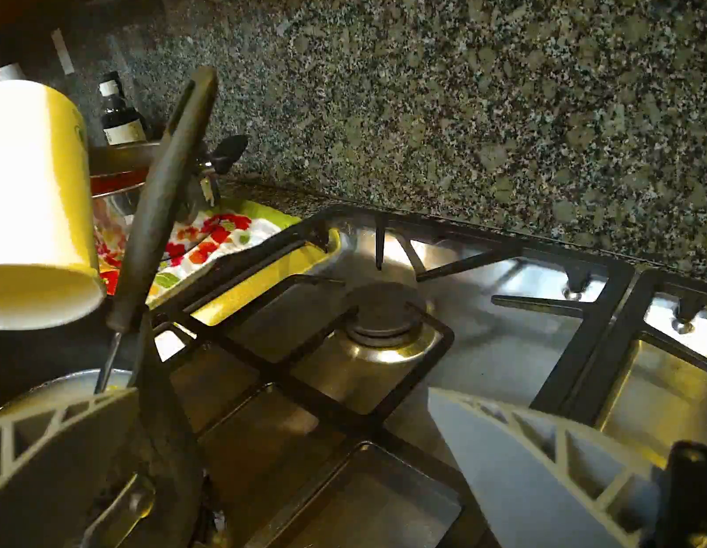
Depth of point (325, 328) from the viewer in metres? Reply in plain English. The distance between the lens and point (325, 328) is 0.313 m.
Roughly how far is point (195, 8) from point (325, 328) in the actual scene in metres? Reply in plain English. From point (195, 8) to point (325, 328) it is 0.544 m.
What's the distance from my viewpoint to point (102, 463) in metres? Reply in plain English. The depth of point (102, 463) is 0.079 m.
